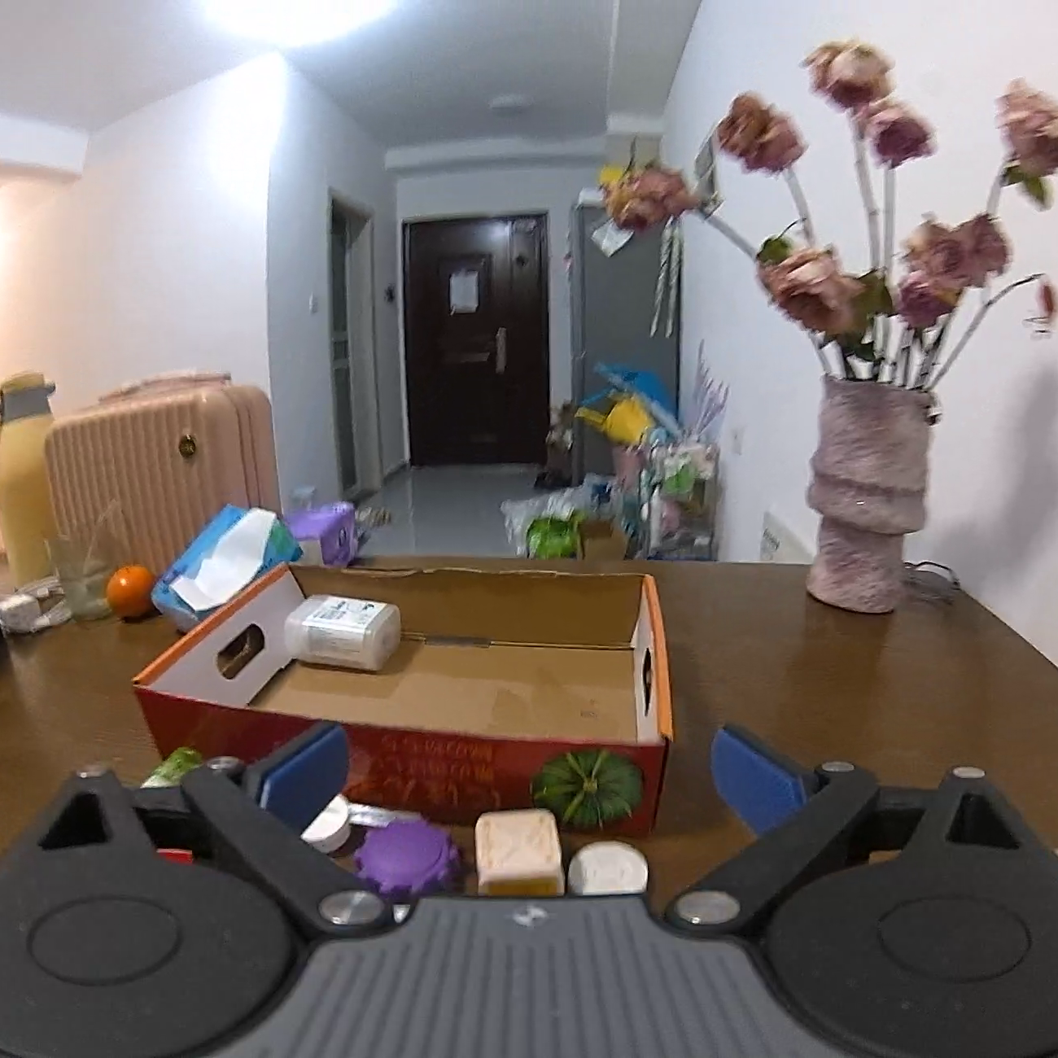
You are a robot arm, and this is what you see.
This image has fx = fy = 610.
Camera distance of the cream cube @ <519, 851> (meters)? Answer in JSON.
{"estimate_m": 0.270}

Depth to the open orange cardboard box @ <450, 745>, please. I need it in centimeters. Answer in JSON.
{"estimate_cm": 30.1}

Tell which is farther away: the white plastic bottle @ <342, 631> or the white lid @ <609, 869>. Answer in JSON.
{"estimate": "white plastic bottle"}

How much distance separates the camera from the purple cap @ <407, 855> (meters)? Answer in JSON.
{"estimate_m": 0.283}

